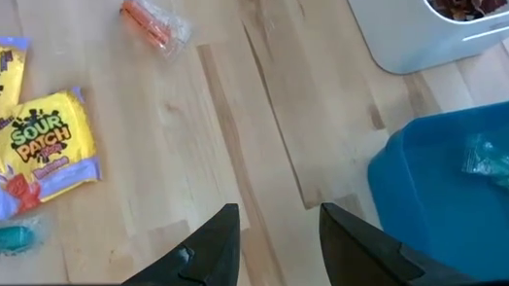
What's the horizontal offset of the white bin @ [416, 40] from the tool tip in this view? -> Right by 4.0 inches
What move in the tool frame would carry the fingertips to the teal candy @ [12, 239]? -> Left by 6.9 inches, then down by 2.5 inches, then forward by 3.2 inches
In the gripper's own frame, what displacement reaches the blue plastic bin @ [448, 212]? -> Right by 5.5 inches, then down by 2.6 inches, then forward by 4.9 inches
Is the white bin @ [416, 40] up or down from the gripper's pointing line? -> Up
